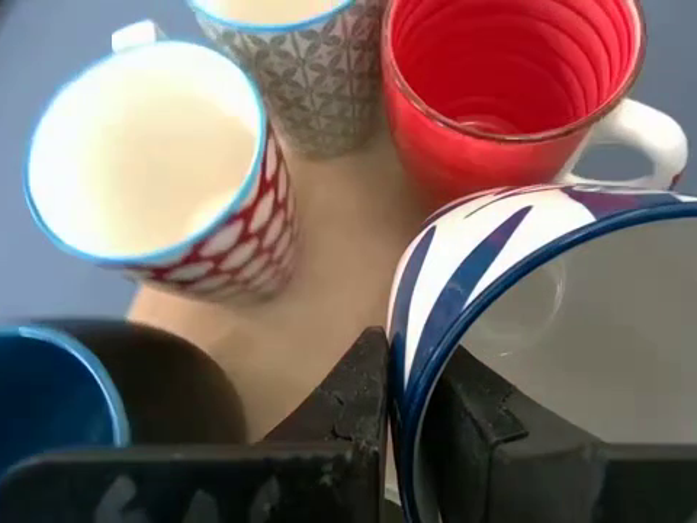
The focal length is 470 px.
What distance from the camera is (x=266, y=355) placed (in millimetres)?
245

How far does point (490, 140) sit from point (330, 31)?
69mm

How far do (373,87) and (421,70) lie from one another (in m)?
0.028

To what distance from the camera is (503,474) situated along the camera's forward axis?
0.174ft

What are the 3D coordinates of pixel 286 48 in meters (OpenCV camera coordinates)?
(-0.022, -0.076, 0.169)

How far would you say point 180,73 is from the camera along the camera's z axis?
0.559 feet

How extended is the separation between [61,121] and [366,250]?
14.9 cm

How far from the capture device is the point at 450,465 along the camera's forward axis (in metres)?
0.072

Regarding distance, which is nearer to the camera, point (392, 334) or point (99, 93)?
point (392, 334)

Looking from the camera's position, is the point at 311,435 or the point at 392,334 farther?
the point at 392,334

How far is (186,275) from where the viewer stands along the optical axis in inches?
6.24

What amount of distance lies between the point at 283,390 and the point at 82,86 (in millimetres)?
157

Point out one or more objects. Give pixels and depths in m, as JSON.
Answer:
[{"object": "red ribbed mug", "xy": [516, 80], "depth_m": 0.207}]

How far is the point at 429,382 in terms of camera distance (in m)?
0.077

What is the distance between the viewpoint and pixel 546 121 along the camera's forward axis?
20.9cm

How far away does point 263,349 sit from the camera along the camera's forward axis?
0.246 metres

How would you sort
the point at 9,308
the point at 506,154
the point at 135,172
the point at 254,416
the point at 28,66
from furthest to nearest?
the point at 28,66 → the point at 9,308 → the point at 254,416 → the point at 135,172 → the point at 506,154

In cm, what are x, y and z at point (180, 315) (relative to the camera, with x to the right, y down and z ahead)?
(-9.2, 3.0, 25.9)
